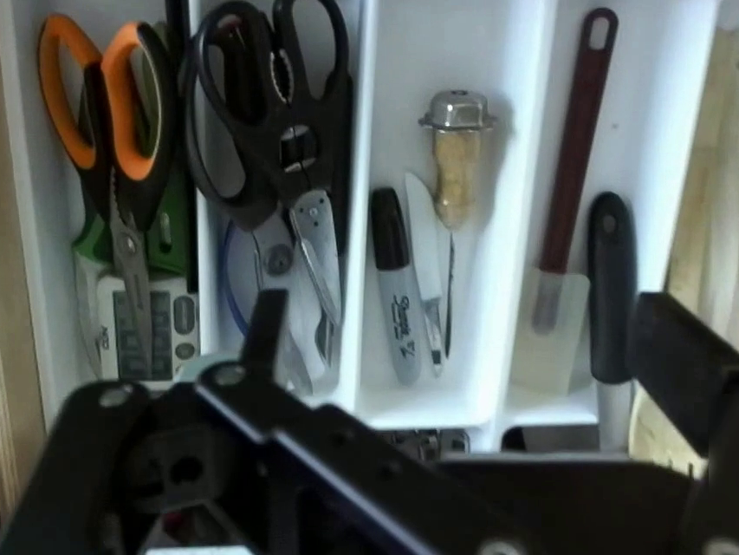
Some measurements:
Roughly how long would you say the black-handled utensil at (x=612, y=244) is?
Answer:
12.4cm.
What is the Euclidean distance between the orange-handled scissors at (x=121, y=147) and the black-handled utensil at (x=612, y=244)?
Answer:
30.5cm.
